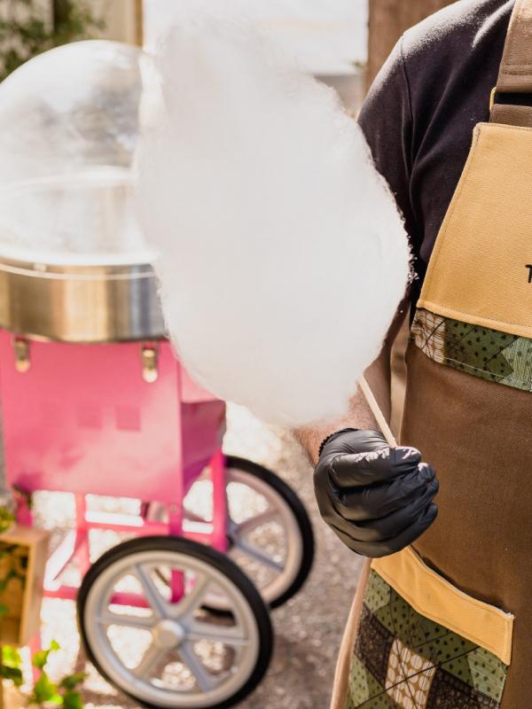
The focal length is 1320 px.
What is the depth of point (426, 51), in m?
1.310
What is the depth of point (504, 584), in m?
1.264
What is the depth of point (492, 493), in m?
1.256
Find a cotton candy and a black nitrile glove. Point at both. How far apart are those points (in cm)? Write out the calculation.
Cotton candy: at (265, 223), depth ≈ 113.7 cm
Black nitrile glove: at (374, 492), depth ≈ 109.1 cm
Gap in the image plane ≈ 24.4 cm
Depth gap = 113.7 - 109.1 = 4.6 cm
Straight-line distance = √(gap in the image plane² + depth gap²) = √(24.4² + 4.6²) = 24.8 cm
